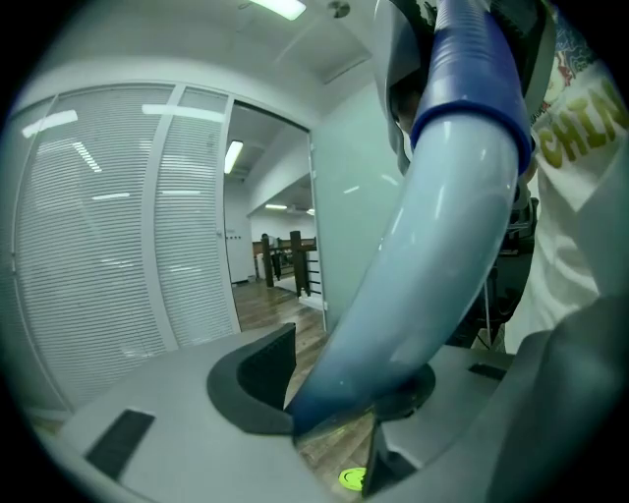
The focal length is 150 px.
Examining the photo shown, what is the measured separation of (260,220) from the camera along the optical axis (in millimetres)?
4902

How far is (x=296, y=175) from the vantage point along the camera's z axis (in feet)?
8.329

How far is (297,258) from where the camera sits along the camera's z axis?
2807 millimetres

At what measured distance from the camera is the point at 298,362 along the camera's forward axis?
124.3 cm

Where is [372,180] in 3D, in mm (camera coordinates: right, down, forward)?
(446, -586, 1085)

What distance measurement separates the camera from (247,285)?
171.19 inches

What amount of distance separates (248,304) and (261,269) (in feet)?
6.896

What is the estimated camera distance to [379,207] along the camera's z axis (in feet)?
3.547

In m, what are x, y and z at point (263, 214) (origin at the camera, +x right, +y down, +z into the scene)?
(-1.873, -1.349, 4.949)

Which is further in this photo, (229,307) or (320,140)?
(320,140)

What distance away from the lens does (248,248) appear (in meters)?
4.676

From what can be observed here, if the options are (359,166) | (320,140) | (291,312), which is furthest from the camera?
(291,312)

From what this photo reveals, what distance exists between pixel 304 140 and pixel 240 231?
340.2cm

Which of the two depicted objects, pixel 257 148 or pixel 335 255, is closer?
pixel 335 255

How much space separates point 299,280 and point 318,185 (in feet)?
6.009

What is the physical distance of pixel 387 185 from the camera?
100.8cm

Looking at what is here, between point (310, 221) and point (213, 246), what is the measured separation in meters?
4.467
